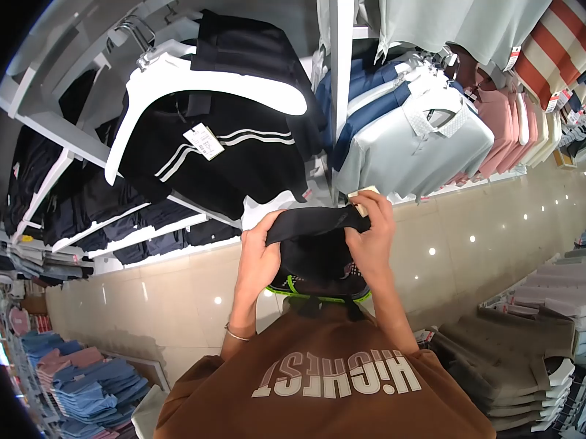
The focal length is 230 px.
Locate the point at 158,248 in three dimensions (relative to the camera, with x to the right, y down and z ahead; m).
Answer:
(-0.977, 0.200, 1.406)

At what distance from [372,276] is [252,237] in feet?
0.605

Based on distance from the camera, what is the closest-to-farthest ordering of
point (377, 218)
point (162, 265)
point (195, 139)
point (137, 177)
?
point (377, 218)
point (195, 139)
point (137, 177)
point (162, 265)

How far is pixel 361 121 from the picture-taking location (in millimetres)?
491

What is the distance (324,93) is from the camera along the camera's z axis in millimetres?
561

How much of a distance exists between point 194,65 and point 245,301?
1.237 ft

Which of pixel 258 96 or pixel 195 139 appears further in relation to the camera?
pixel 195 139

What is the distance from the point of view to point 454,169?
63.6cm

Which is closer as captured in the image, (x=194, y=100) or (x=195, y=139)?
(x=194, y=100)

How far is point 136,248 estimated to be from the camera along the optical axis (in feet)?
4.758

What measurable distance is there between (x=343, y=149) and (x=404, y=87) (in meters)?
0.237

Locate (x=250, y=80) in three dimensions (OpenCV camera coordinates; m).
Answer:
(-0.070, -0.215, 0.295)

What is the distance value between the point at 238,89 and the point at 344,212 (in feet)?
0.839

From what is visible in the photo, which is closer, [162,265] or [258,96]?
[258,96]

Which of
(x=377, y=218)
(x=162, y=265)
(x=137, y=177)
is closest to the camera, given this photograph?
(x=377, y=218)

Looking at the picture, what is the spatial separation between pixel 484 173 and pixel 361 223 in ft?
2.448

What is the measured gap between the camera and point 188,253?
4.752 feet

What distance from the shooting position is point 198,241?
4.627 feet

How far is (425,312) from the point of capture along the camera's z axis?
1238 mm

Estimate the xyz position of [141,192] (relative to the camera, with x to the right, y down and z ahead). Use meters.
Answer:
(-0.456, -0.082, 0.560)

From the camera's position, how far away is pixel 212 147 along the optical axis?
0.470m

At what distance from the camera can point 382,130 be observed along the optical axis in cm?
46.4

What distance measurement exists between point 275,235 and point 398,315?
238mm
